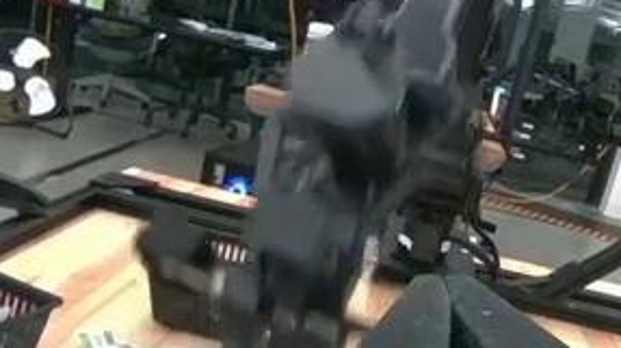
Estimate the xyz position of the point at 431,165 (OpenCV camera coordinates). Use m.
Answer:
(0.127, -0.009, 0.722)

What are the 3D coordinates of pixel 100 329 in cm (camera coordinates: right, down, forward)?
(-14.9, 11.2, 52.0)

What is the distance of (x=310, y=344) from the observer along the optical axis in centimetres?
37.9

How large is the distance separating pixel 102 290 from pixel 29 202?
0.487 ft

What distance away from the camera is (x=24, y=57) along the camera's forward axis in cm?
380.1

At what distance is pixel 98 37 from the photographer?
3.95 meters

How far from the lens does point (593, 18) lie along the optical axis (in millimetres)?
3467

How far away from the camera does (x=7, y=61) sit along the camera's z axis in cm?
381.0

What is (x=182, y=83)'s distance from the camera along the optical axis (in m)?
3.93

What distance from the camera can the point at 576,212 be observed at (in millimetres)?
3431

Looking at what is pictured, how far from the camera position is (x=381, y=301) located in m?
0.68

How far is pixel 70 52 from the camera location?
3.85 metres

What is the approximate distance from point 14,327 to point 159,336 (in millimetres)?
123

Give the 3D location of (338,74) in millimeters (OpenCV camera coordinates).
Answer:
(15, -49, 349)
